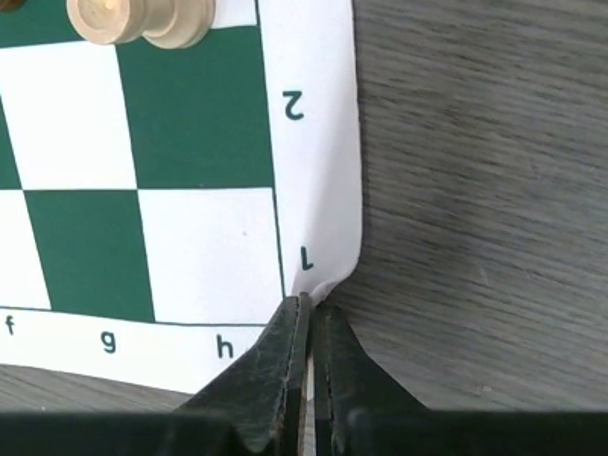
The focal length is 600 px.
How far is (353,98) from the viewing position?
132 millimetres

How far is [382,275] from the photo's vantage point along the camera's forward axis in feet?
0.472

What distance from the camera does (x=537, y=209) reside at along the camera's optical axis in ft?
0.420

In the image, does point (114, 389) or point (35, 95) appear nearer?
point (35, 95)

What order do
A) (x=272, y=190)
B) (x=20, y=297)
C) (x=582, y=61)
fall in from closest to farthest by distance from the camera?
(x=582, y=61), (x=272, y=190), (x=20, y=297)

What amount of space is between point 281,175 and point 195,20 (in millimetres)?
39

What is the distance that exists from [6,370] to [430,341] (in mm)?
137

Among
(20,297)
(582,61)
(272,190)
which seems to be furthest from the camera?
(20,297)

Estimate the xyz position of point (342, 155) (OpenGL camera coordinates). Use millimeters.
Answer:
(9, 16, -137)

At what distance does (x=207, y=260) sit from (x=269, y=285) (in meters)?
0.018

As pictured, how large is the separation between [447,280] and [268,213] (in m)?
0.046

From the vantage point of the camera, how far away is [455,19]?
0.121 m

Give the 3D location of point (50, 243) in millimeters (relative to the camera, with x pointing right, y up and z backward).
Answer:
(-71, -5, -170)

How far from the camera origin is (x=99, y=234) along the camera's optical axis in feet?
0.537

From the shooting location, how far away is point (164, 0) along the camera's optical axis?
0.122m

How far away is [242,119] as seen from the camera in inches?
5.53

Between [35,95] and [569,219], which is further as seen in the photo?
[35,95]

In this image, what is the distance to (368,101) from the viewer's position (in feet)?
0.432

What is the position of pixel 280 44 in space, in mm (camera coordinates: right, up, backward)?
(-5, 40, -132)

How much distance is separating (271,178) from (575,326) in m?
0.078

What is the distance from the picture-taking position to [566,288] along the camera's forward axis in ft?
0.431

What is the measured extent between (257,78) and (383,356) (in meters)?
0.075
